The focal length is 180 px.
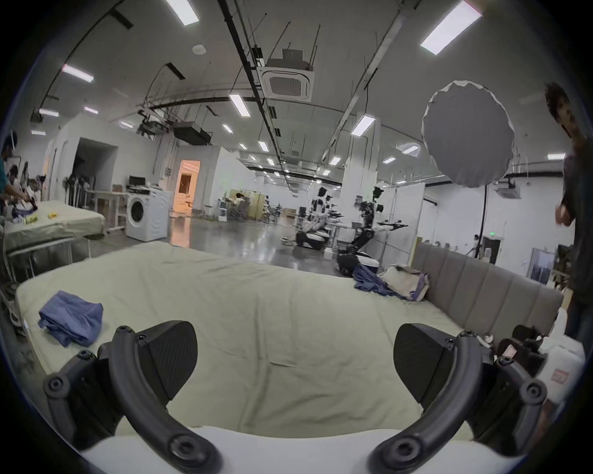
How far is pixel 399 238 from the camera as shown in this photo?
2.941 m

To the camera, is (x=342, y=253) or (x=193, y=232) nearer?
(x=342, y=253)

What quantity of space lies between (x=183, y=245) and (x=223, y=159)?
5.200 m

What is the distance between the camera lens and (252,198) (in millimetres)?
7210

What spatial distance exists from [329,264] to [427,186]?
25.117ft

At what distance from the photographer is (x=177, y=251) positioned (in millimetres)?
995

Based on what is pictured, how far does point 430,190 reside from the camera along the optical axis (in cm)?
757.4

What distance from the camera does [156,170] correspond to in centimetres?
551.5

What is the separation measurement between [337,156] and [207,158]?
5396 millimetres

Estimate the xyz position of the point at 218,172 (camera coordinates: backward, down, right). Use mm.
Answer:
(-6328, -2555, -3107)

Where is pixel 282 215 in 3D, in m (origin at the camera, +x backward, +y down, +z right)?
(-7.540, -0.904, -0.595)

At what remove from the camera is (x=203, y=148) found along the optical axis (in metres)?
6.115

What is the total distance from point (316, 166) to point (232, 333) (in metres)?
8.263

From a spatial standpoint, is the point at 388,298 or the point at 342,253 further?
the point at 342,253

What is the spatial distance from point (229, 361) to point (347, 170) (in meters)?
6.715

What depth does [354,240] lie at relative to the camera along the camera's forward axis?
9.509 ft

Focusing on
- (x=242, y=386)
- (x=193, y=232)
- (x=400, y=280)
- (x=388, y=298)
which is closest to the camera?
(x=242, y=386)

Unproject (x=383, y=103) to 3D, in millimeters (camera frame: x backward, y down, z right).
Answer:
(-4455, -4555, 2944)

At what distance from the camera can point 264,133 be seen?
6.751m

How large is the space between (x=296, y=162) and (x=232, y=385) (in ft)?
27.451

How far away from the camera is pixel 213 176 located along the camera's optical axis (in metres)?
6.244

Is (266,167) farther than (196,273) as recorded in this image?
Yes

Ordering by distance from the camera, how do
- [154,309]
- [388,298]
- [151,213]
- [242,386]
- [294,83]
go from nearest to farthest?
[242,386] → [154,309] → [388,298] → [151,213] → [294,83]
